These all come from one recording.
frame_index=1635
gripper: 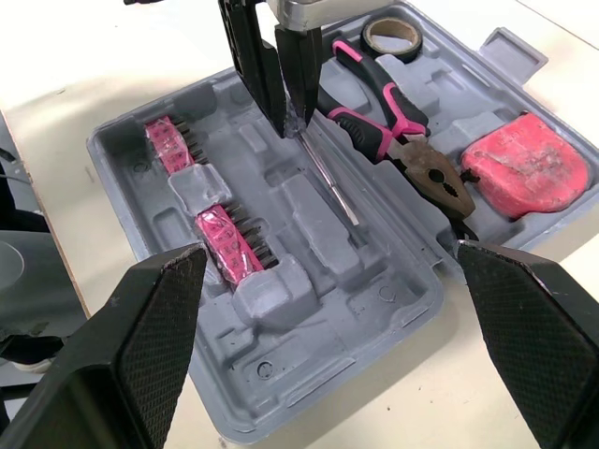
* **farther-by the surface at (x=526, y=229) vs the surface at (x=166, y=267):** 11 cm
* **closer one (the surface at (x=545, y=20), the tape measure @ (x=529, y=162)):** the tape measure @ (x=529, y=162)
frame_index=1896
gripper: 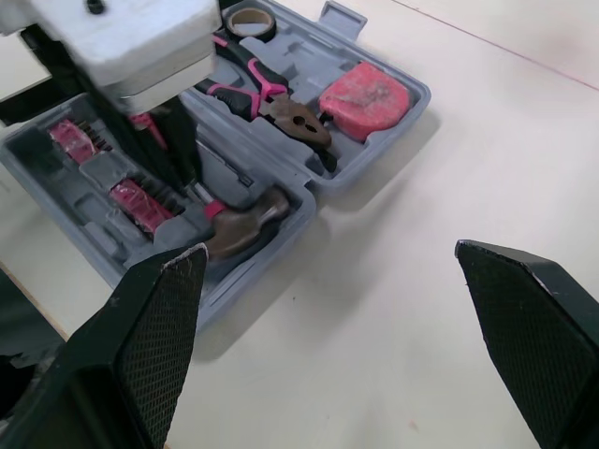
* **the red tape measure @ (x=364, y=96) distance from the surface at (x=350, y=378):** 19 cm
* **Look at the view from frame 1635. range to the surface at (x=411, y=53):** 26 cm
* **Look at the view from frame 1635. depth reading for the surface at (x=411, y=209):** 20 cm
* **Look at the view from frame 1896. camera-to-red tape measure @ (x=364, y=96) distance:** 26 cm
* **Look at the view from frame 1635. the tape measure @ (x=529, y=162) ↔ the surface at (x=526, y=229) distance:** 4 cm
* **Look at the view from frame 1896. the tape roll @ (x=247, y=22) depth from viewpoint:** 32 cm
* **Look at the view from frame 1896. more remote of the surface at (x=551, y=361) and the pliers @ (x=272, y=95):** the pliers @ (x=272, y=95)
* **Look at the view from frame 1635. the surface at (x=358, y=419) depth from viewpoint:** 17 cm
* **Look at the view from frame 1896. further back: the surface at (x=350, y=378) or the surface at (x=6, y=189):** the surface at (x=6, y=189)
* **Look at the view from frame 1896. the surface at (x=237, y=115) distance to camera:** 27 cm
